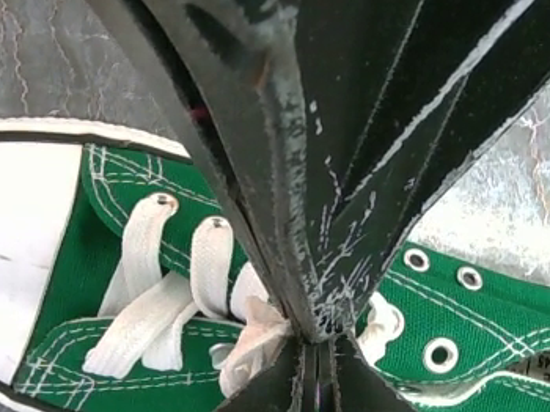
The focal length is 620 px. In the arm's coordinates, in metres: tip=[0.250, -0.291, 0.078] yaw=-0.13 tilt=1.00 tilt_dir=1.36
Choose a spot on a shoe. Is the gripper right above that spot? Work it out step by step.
Shoe: at (60, 257)
Spot straight below the gripper: (298, 326)
Offset right in the picture ≈ -0.068 m
Offset up in the picture ≈ 0.018 m
Picture right, in the arm's axes = (cos(yaw), sin(yaw)) = (cos(-0.13), sin(-0.13)) = (0.992, -0.130)
Picture up, in the arm's axes = (-sin(yaw), cos(yaw)) = (0.130, 0.992)
Move = offset right × picture right + offset up × picture up = -0.068 × (0.992, -0.130) + 0.018 × (0.130, 0.992) = (-0.065, 0.027) m
Goal = tip + move = (0.250, -0.291) + (-0.065, 0.027) = (0.185, -0.264) m
Distance to move = √((-0.065)² + 0.027²) = 0.070 m
Lined up (within 0.02 m)? 0.070 ≥ 0.02, so no
